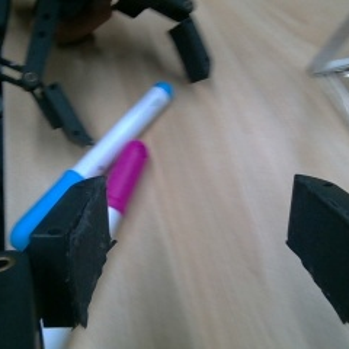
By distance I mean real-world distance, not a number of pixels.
- est. distance the point at column 345, row 160 to the point at column 291, row 46: 11.5 cm.
- depth excess of the point at column 291, row 46 over the point at column 252, row 226: 8.6 cm.
- the point at column 172, row 15/the point at column 156, row 56 farther from lens: The point at column 156, row 56.
- the point at column 252, row 226 ↔ the point at column 163, row 178 distance: 5.7 cm.
